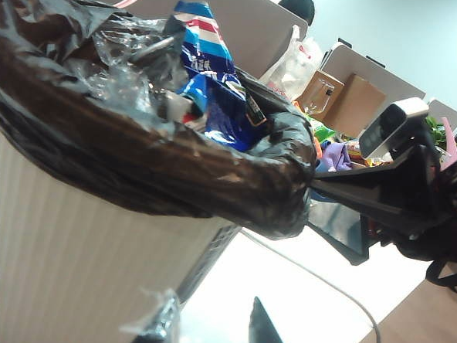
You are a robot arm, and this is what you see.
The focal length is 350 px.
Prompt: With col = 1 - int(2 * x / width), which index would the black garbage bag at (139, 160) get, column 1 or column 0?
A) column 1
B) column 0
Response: A

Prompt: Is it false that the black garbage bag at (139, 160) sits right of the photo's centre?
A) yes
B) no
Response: A

